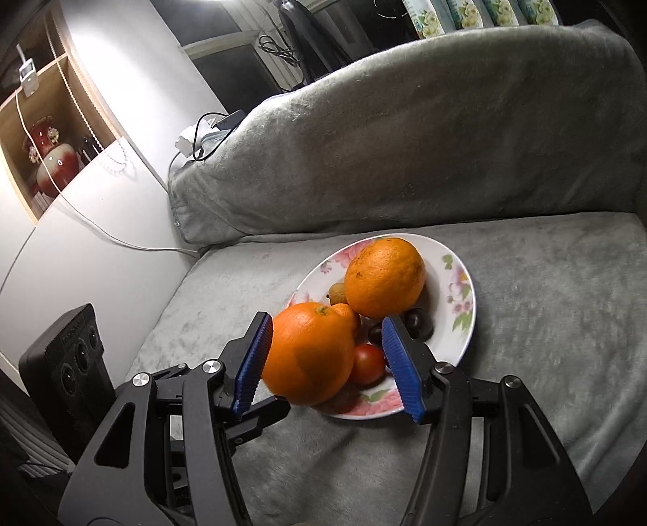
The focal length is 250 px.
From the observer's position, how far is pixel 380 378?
0.172 metres

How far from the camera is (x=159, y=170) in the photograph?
1.612 ft

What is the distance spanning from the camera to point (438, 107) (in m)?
0.177

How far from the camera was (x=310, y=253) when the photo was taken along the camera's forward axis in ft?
1.152

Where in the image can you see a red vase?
(53, 158)

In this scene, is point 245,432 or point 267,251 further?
point 267,251

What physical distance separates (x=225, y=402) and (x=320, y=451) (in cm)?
14.2

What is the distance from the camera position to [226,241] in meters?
0.541

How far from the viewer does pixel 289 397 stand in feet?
0.432

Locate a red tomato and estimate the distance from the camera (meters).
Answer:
(366, 364), 0.171 meters

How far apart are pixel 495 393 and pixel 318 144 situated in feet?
0.865

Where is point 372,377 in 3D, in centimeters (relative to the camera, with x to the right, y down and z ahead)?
(3.6, 9.2, 16.8)

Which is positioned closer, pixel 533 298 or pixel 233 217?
pixel 533 298

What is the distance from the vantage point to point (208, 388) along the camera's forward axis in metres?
0.065

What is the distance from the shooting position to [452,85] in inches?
6.11

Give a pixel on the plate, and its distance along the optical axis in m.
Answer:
[465, 324], 0.147 m

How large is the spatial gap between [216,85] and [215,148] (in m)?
0.582

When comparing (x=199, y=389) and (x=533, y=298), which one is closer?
(x=199, y=389)

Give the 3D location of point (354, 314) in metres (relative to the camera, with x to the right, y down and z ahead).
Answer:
(0.025, 0.050, 0.204)

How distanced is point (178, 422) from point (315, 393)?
0.248 metres
